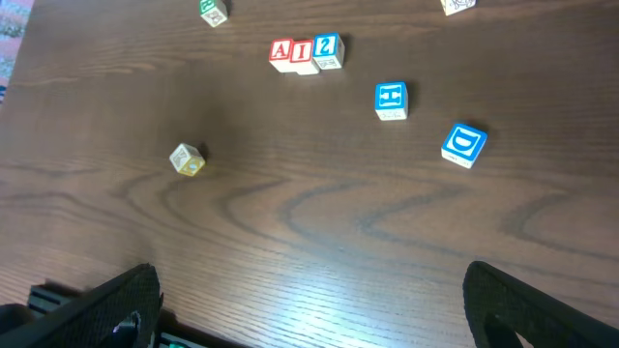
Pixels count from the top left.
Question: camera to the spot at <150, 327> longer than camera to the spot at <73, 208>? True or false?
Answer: false

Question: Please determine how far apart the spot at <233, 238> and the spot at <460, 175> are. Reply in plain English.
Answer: Just about 10.8 inches.

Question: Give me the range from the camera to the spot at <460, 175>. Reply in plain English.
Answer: 12.1 inches from the camera.

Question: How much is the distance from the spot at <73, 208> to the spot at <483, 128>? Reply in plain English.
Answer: Estimated: 25.4 inches.

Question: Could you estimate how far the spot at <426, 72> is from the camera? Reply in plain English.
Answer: About 13.5 inches.

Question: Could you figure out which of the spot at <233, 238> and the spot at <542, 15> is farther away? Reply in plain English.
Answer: Farther: the spot at <233, 238>

